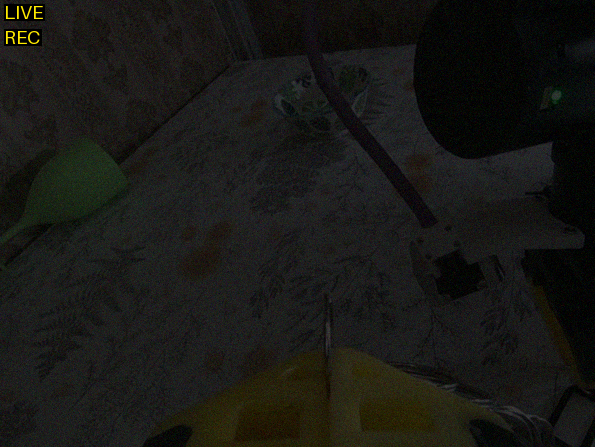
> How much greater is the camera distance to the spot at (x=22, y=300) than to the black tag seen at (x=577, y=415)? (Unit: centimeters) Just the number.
24.5
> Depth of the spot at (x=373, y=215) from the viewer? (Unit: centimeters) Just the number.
41.4
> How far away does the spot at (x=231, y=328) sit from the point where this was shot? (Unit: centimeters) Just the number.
36.7
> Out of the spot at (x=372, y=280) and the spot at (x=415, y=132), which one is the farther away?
spot at (x=415, y=132)
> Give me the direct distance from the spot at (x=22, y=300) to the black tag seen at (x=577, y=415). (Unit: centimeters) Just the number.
51.1
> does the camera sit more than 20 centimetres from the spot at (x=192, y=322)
Yes
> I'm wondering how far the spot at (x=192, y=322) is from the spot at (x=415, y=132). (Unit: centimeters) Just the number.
31.2
